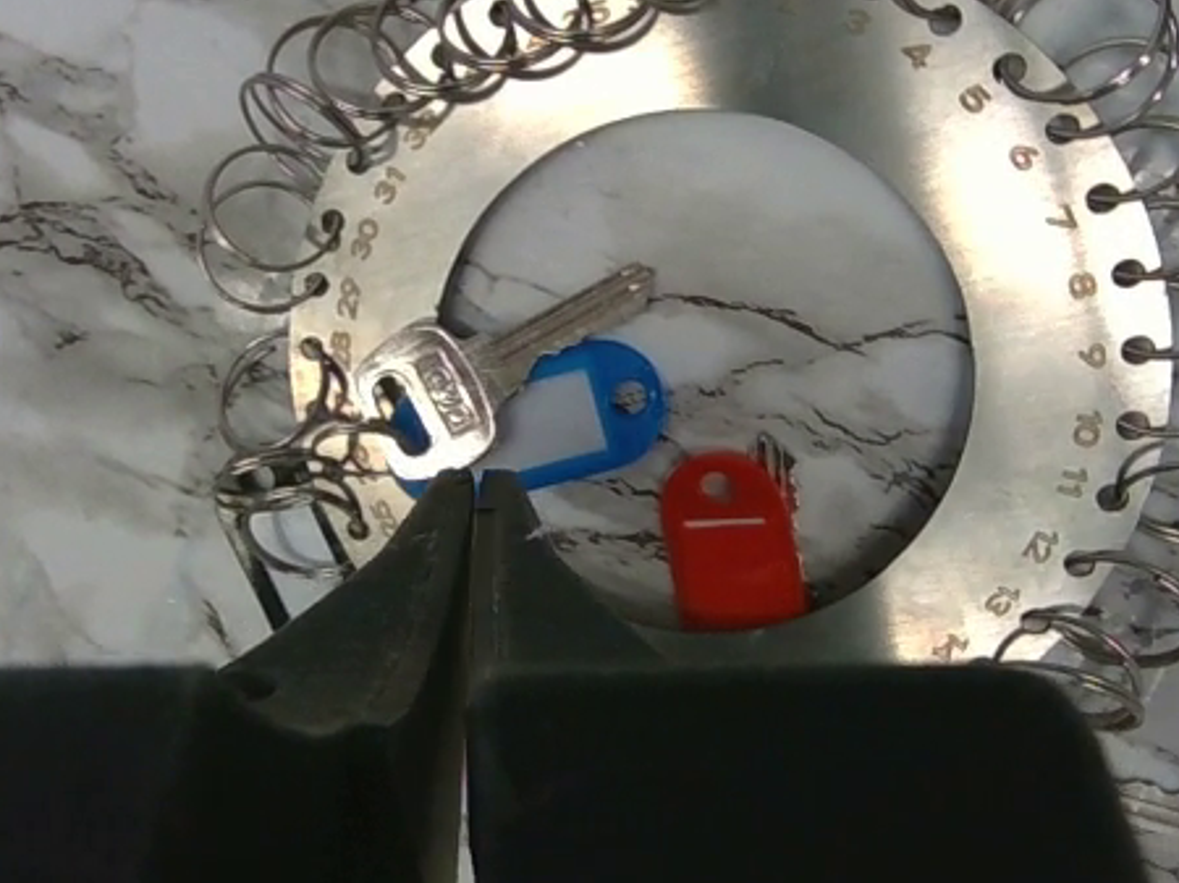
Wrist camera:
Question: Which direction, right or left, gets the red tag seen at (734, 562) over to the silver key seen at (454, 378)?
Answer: Left

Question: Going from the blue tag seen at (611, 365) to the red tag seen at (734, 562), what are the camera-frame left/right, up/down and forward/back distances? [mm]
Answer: Right by 21 millimeters, down by 33 millimeters and forward by 1 millimeter

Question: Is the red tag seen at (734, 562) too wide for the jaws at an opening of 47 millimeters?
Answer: No

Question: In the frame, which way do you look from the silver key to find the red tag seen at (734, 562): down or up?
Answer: Down

